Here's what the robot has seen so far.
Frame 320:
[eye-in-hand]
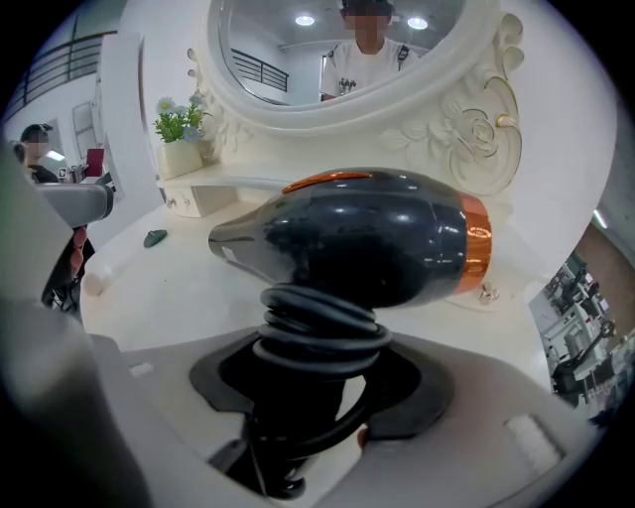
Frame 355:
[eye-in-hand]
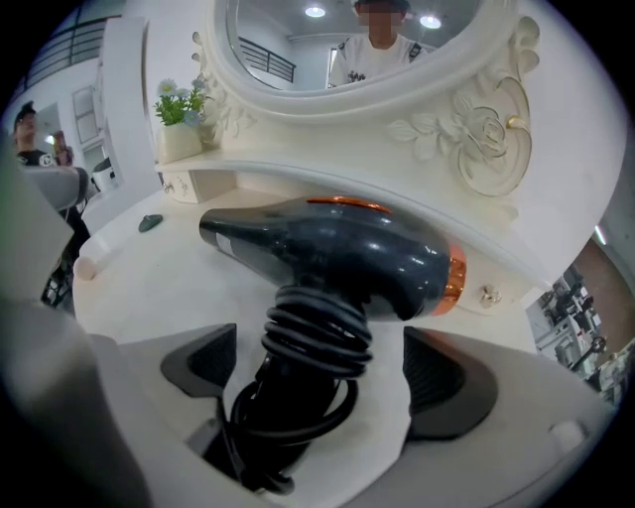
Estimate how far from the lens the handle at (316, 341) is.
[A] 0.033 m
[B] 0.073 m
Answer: [B] 0.073 m
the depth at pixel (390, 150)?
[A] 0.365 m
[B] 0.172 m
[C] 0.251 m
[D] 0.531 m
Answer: [B] 0.172 m
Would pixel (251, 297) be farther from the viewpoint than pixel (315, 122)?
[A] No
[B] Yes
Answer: [A] No
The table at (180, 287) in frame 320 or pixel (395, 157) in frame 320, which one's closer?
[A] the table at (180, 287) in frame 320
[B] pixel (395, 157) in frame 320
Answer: [A] the table at (180, 287) in frame 320
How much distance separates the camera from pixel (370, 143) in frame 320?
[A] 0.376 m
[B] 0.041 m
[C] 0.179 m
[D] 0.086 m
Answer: [C] 0.179 m
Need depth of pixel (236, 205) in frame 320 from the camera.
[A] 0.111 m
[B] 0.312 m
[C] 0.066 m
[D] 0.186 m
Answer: [B] 0.312 m
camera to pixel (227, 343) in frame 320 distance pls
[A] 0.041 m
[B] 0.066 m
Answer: [B] 0.066 m
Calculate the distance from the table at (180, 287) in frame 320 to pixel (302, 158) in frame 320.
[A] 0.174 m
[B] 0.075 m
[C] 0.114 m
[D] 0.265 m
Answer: [D] 0.265 m
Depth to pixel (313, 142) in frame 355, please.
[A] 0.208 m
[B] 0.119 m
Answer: [A] 0.208 m
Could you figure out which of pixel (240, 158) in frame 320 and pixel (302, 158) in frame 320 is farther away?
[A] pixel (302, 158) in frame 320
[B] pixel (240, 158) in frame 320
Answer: [B] pixel (240, 158) in frame 320
